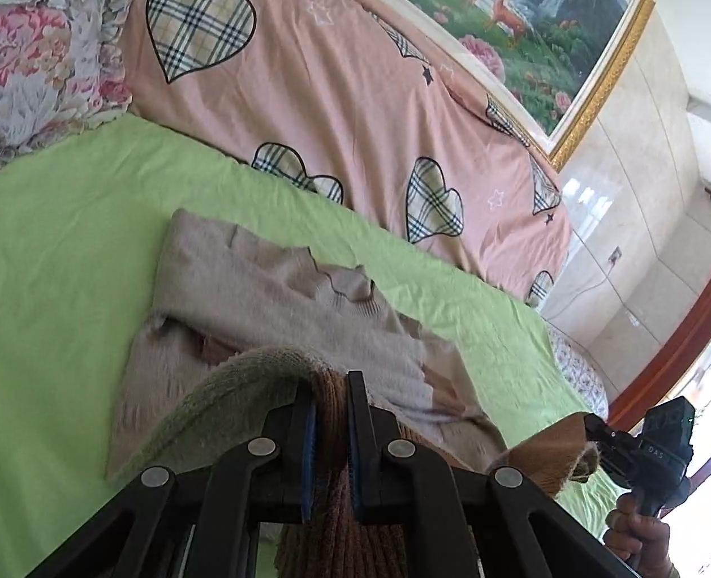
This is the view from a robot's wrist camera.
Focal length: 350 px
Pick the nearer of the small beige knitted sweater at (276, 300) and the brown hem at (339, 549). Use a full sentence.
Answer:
Looking at the small beige knitted sweater at (276, 300) and the brown hem at (339, 549), what sits nearer the lens is the brown hem.
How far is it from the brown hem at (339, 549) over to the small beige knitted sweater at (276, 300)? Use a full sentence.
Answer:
The brown hem at (339, 549) and the small beige knitted sweater at (276, 300) are 311 millimetres apart.
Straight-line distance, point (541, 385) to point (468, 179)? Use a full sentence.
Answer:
As the crow flies, point (541, 385) to point (468, 179) is 510 millimetres.
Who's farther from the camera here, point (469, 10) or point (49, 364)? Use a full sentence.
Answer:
Looking at point (469, 10) and point (49, 364), the one further back is point (469, 10).
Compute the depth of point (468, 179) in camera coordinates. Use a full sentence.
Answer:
Point (468, 179) sits 750 millimetres from the camera.
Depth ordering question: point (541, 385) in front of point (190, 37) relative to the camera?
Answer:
no
